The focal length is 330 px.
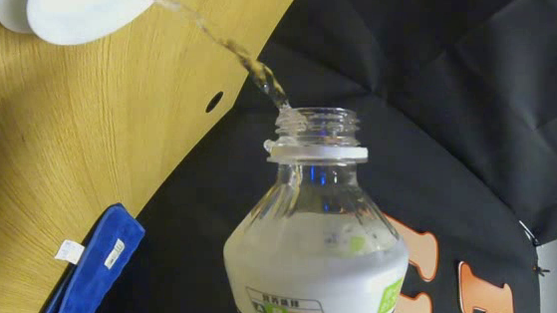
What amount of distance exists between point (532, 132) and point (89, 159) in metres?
1.19

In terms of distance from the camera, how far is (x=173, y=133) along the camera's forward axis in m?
0.55

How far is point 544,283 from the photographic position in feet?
3.39

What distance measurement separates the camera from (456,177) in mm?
1004

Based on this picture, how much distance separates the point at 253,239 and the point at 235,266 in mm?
10

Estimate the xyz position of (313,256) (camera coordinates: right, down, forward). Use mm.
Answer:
(9, 29, 78)

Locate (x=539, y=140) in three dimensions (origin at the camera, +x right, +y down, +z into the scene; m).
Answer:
(0.889, -0.137, 0.856)

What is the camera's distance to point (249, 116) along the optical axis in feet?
2.68

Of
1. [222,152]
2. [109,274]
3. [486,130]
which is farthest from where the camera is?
[486,130]

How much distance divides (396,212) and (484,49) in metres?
0.62

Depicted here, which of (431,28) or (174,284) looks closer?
(174,284)

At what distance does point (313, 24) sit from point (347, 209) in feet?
2.84

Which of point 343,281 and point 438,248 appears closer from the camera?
point 343,281

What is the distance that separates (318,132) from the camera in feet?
0.32

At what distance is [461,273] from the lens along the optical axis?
0.76 m

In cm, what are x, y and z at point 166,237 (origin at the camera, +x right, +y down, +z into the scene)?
(-21.1, 16.1, 55.6)

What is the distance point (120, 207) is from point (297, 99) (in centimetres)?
58.3

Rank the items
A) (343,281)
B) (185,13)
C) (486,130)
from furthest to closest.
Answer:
(486,130) → (185,13) → (343,281)

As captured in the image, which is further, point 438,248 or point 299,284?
point 438,248

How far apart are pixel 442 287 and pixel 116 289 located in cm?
77.3

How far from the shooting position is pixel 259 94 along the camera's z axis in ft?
2.87

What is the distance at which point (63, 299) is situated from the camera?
33.0 centimetres

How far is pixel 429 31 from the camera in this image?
0.77m
